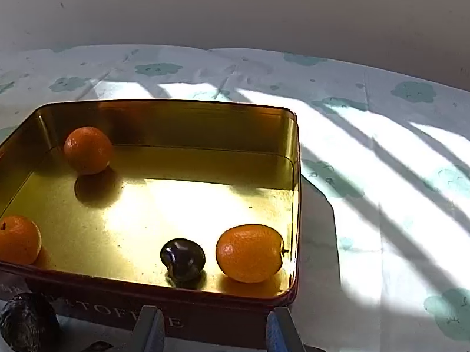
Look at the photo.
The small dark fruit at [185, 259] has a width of 2.4 cm.
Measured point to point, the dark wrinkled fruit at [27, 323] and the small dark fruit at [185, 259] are 9.9 cm apart.
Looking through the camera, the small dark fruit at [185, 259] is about 21.3 cm away.
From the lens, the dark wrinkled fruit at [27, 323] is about 17.6 cm away.
